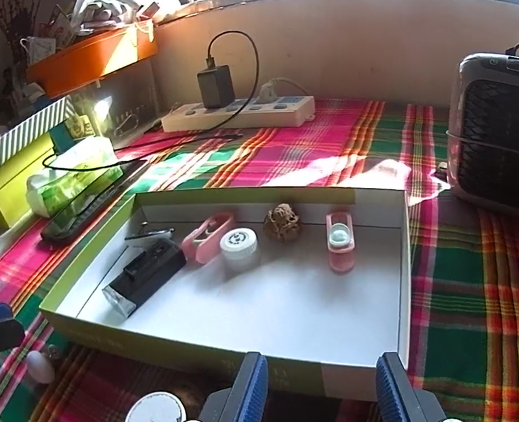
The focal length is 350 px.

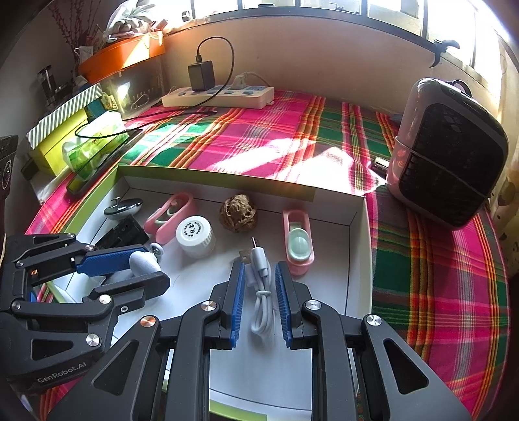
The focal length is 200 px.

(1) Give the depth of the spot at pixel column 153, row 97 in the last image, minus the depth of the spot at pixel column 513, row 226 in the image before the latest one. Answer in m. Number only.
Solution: 0.214
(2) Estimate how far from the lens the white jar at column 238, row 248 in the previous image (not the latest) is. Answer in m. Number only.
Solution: 0.241
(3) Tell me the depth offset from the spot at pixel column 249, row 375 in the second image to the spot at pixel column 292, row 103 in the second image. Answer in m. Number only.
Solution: 0.245
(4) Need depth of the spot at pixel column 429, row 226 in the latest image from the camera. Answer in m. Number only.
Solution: 0.149
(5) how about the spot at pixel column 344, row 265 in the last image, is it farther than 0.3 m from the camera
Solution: No
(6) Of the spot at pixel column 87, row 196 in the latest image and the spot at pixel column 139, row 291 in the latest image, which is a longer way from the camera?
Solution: spot at pixel column 87, row 196 in the latest image
